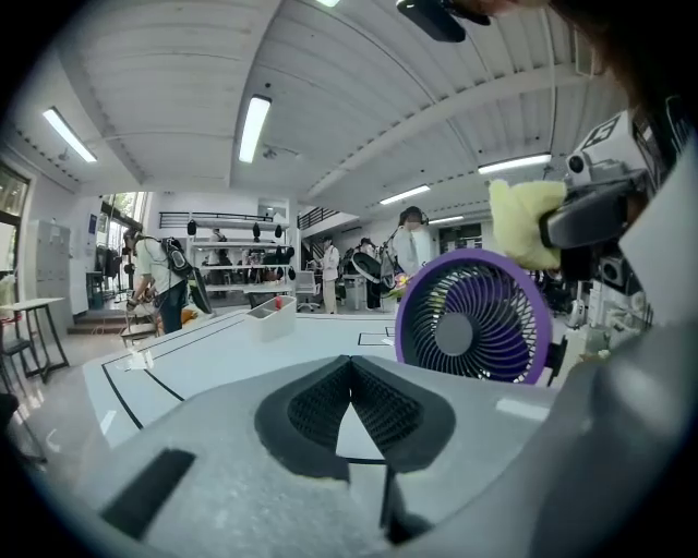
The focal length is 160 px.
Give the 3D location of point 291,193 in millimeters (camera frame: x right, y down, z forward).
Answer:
(-1348, -1929, 3535)

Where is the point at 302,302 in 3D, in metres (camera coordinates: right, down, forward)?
(-1.045, 0.620, 3.606)

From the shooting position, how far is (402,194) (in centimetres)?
308.6

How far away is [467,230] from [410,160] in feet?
12.245

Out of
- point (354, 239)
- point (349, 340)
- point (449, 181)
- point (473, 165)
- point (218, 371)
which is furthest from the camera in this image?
point (354, 239)

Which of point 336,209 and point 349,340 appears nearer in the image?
point 349,340

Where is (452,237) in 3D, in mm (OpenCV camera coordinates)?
(3532, -1307, 5038)

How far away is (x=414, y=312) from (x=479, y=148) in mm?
3351

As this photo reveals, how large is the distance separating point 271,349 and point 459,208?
5.820 metres

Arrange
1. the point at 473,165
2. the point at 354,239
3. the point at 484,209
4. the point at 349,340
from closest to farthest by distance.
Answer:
the point at 349,340 < the point at 473,165 < the point at 484,209 < the point at 354,239

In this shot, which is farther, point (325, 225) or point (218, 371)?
point (325, 225)

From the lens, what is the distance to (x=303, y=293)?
3.386m

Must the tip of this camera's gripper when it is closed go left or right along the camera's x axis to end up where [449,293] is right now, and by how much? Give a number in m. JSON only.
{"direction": "right", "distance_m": 0.097}

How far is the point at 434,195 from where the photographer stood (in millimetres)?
3808

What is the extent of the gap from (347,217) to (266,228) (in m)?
2.954

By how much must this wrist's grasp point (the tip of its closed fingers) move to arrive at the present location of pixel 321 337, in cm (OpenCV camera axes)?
(-7.7, 10.1, 27.8)

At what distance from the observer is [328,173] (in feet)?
9.785

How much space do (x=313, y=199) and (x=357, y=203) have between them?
1.311 m

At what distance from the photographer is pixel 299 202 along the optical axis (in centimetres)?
379.4

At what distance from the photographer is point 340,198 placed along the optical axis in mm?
4199

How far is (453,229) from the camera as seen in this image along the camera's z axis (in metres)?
5.025

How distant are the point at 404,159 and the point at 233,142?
2.690 meters

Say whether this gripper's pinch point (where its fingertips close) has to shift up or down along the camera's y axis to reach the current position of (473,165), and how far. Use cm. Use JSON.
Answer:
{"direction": "up", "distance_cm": 212.3}

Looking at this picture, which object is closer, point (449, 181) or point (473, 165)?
point (473, 165)

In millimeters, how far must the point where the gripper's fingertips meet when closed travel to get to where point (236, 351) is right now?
326

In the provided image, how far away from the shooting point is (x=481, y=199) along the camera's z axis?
365.5cm

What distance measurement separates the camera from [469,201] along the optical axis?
12.664 feet
